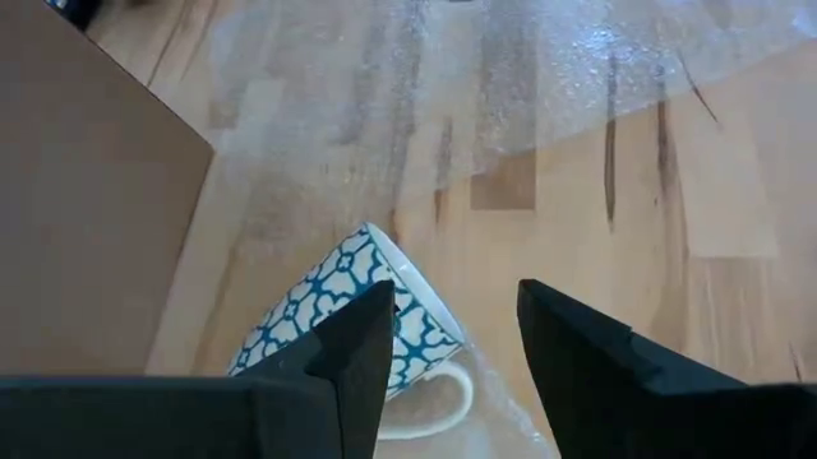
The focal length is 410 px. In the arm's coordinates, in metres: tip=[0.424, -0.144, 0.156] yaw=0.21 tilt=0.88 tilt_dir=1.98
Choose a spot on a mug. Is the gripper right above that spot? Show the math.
Mug: pixel (367, 260)
Going straight down, the gripper lands at: (490, 388)
Error right in the image ≈ -0.046 m
Error up in the image ≈ 0.045 m
Image right, in the arm's axes = (cos(yaw), sin(yaw)) = (cos(0.21), sin(0.21)) = (0.978, 0.208)
Image up, in the arm's axes = (-sin(yaw), cos(yaw)) = (-0.208, 0.978)
Move = error right * image right + error up * image up = -0.046 * (0.978, 0.208) + 0.045 * (-0.208, 0.978) = (-0.054, 0.034) m
Target = tip + move = (0.424, -0.144) + (-0.054, 0.034) = (0.370, -0.110) m
Distance to move = sqrt((-0.054)^2 + 0.034^2) = 0.064 m
Lined up (within 0.02 m)? 0.064 >= 0.02, so no
